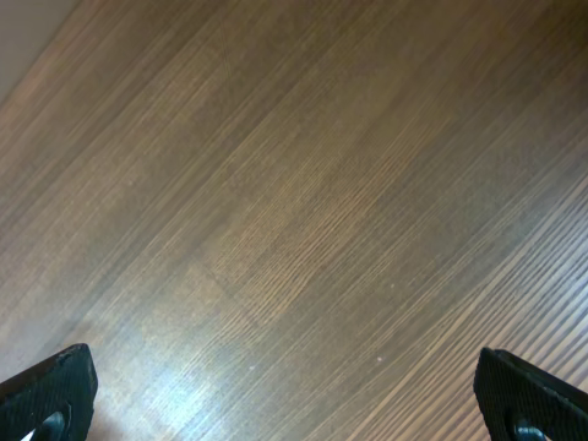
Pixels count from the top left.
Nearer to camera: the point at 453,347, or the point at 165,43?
the point at 453,347
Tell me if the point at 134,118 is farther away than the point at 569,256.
yes
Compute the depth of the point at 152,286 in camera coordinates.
about 15.7 inches
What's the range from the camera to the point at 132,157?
about 16.2 inches
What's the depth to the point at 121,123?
about 16.4 inches
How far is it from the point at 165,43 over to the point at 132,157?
about 4.9 inches
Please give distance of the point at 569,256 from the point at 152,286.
about 15.2 inches
